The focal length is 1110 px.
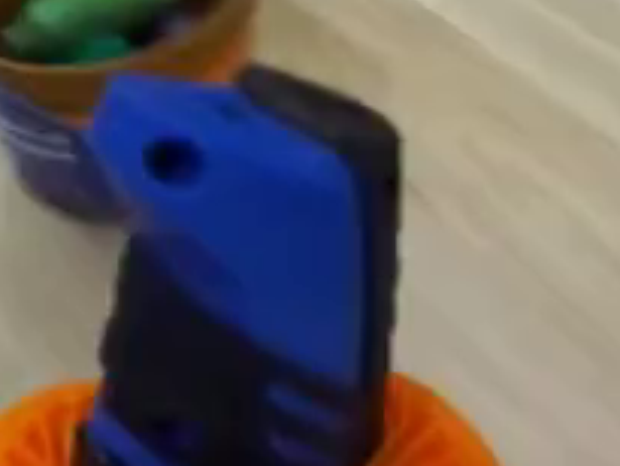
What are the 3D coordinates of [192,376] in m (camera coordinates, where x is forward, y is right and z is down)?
(0.147, -0.016, 0.019)

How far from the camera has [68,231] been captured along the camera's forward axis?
0.51 meters

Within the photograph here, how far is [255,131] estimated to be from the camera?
0.14m

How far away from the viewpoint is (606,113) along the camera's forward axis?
1.773 ft

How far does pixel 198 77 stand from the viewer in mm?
458

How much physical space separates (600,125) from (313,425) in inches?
16.45

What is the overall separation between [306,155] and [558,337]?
344 millimetres

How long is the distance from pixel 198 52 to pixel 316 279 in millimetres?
326

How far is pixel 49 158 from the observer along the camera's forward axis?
47.4cm

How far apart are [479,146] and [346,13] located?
0.380ft

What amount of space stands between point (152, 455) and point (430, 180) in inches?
14.94

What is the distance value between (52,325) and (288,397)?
345mm

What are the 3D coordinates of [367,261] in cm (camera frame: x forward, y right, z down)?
(14.0, 0.7, 0.4)

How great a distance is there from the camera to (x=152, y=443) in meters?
0.15

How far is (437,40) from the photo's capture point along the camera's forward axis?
0.58 meters

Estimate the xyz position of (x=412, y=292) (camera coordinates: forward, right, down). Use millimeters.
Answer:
(477, 43, 26)

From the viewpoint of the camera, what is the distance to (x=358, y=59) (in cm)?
57.2

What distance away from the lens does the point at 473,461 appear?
0.469 ft
